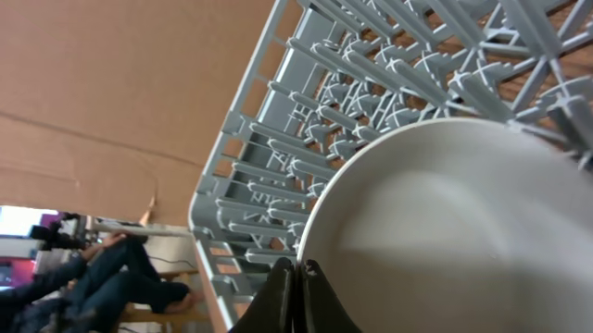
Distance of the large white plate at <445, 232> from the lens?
13.8 cm, roughly.
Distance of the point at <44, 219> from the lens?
195.7 cm, roughly.
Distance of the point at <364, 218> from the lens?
13.7 cm, roughly.
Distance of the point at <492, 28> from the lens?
23.2 cm, roughly.
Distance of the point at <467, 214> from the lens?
13.6 cm, roughly.
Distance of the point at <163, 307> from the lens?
182.1 cm, roughly.
